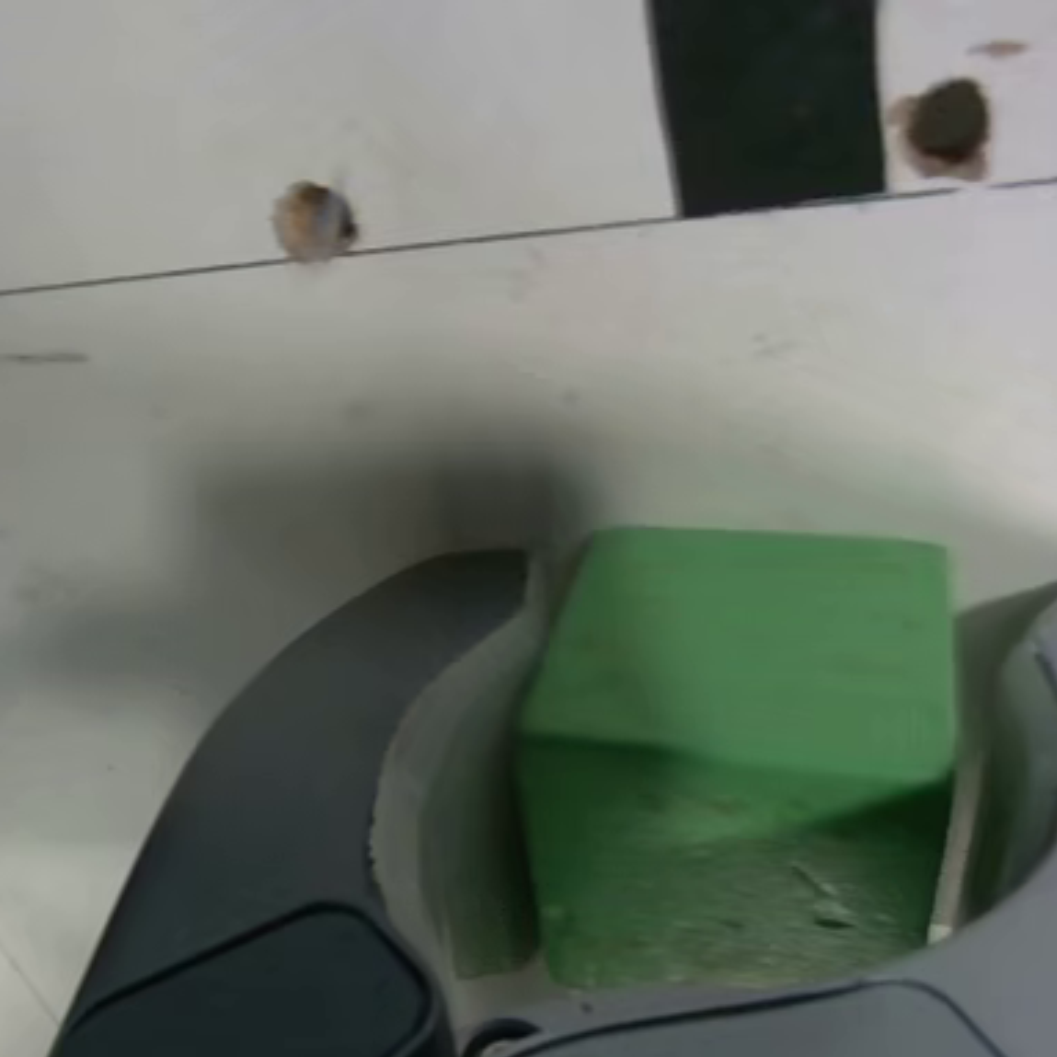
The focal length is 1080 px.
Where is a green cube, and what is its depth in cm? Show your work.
Location: (735, 718)
Endpoints: (517, 758), (953, 758)
Size in pixels = 953 − 517 = 436 px
True size ≈ 4.1 cm
Depth = focal length × true size / size in pixels = 1080 × 4.1 / 436 = 10.2 cm
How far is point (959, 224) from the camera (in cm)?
10.3
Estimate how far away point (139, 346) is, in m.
0.14
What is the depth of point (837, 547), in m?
0.12
